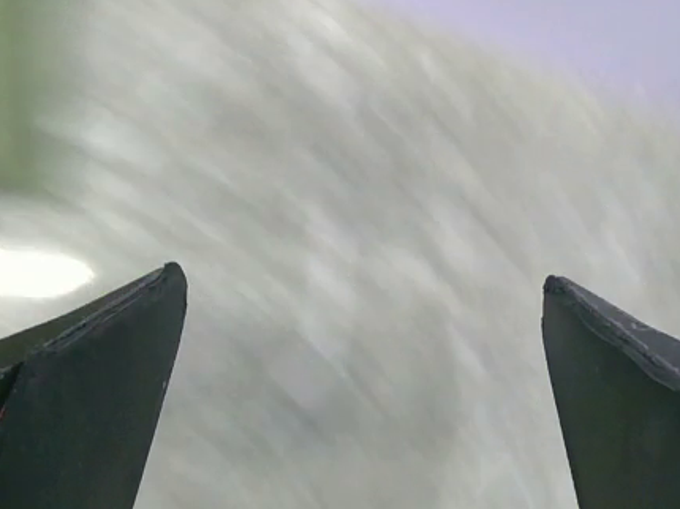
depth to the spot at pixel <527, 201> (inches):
19.9
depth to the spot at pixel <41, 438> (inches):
3.7
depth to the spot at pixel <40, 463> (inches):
3.7
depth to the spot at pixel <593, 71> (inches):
21.0
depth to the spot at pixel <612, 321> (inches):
4.3
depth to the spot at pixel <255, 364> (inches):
16.2
